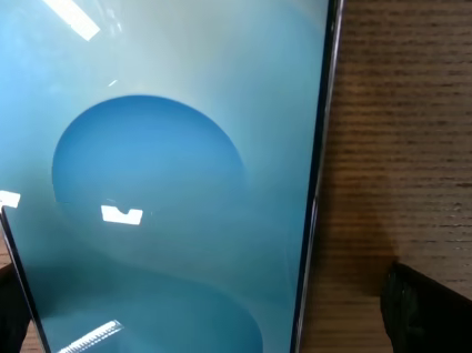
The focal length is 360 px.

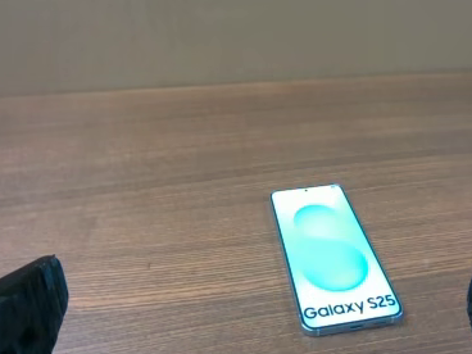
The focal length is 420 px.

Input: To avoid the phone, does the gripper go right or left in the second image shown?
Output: left
